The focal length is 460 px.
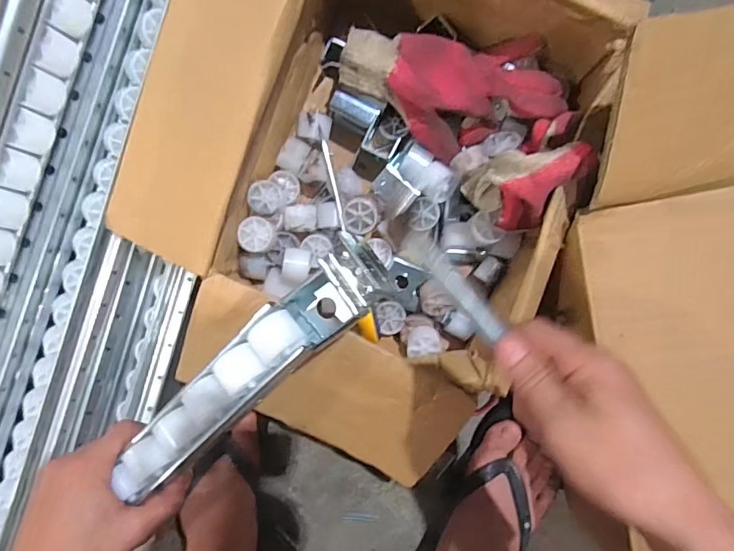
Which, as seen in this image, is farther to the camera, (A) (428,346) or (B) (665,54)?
(A) (428,346)

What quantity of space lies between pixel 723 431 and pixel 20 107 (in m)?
0.626

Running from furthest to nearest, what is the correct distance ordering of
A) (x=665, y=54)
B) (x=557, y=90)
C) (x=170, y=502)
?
(x=557, y=90) → (x=170, y=502) → (x=665, y=54)

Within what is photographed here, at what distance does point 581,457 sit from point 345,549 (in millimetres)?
403

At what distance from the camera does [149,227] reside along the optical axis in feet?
1.341

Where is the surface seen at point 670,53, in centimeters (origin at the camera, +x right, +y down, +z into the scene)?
(20.3, -14.8, 31.2)

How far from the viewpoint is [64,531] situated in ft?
1.005

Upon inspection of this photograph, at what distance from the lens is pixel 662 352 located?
0.368 metres

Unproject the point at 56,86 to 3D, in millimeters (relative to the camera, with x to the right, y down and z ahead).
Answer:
(-276, -167, 403)

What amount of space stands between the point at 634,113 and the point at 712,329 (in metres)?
0.178

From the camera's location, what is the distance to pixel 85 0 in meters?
0.401

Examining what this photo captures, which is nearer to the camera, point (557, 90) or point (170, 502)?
point (170, 502)

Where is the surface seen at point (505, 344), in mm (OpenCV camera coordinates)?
(83, 42, 274)

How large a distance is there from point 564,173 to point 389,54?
19.4 cm

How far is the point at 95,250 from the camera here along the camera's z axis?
1.441 ft

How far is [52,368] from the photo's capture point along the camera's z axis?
0.450 metres

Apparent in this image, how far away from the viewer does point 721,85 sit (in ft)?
1.091

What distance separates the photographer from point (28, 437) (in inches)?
18.05

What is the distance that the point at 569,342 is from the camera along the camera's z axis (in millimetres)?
260

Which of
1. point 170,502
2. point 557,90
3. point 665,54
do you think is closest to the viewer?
point 665,54

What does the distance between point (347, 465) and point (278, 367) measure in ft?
0.855

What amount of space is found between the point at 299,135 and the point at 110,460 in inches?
13.52

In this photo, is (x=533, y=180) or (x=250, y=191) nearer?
(x=533, y=180)
